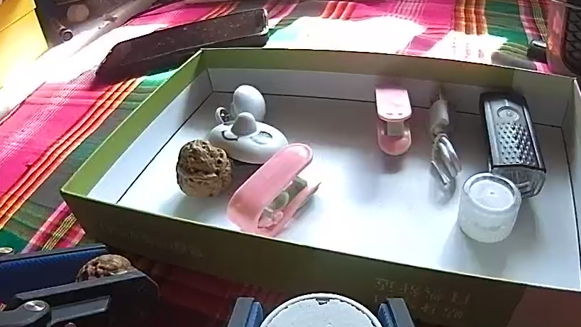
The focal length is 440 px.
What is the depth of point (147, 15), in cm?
49.1
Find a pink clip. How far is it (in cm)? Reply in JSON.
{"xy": [273, 194], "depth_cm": 18.7}
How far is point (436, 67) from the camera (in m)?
0.236
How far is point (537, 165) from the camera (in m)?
0.181
